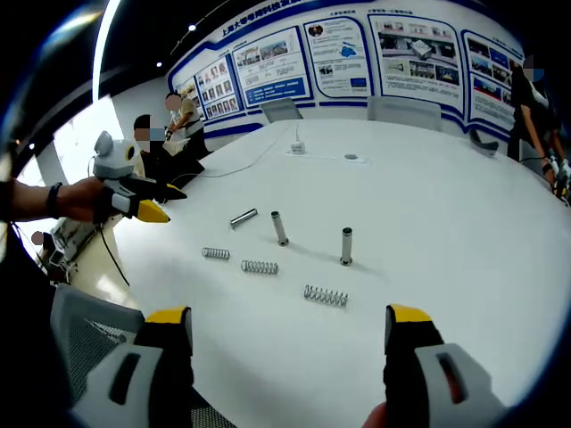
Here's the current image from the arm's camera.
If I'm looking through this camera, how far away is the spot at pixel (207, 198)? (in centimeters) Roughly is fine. Maybe 46 cm.
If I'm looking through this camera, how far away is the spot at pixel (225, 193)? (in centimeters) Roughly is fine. Maybe 46 cm.
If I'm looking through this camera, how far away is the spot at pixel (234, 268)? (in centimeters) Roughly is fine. Maybe 27 cm.
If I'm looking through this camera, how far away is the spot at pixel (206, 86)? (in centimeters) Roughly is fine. Maybe 260 cm.
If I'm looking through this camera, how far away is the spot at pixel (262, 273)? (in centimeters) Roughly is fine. Maybe 25 cm.
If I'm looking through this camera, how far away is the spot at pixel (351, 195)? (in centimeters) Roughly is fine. Maybe 35 cm.
